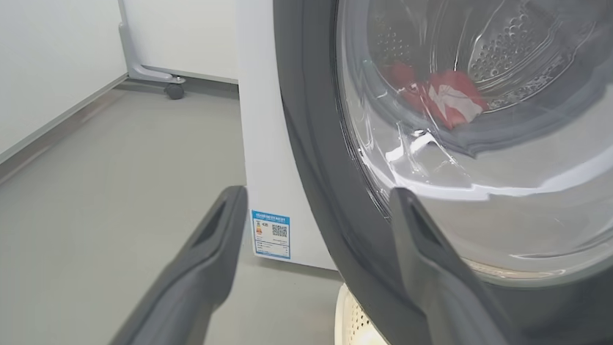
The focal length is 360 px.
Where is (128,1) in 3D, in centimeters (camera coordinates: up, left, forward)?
(49.6, 51.7, 100.6)

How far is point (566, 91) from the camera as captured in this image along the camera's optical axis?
38.4 cm

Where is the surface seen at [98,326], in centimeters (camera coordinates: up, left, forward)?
(-23.1, 31.2, 56.6)

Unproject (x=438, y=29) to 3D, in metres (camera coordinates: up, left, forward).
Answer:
(0.175, -0.163, 0.417)

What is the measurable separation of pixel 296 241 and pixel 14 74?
71.1 cm

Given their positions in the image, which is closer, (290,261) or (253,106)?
(253,106)

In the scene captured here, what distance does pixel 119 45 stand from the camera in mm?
1062

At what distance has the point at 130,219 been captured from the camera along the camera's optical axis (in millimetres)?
743

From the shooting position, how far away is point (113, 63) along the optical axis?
41.83 inches

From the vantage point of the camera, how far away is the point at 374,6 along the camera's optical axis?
14.93 inches

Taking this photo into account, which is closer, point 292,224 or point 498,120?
point 498,120

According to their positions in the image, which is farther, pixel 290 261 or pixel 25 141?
pixel 25 141

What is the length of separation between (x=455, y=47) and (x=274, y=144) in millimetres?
269

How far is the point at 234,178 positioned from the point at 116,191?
25.4cm

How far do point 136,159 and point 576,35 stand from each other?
2.964 ft

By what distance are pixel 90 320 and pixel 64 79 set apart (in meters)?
0.626

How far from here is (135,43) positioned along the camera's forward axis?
109.3 centimetres

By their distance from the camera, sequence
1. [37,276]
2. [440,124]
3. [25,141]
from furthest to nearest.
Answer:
[25,141] > [37,276] > [440,124]

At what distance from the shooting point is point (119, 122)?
1.025 meters

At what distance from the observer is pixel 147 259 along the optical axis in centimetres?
67.0

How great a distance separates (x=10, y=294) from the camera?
59.7 centimetres

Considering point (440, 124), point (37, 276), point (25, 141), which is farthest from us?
point (25, 141)

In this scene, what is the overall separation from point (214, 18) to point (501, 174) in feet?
2.830
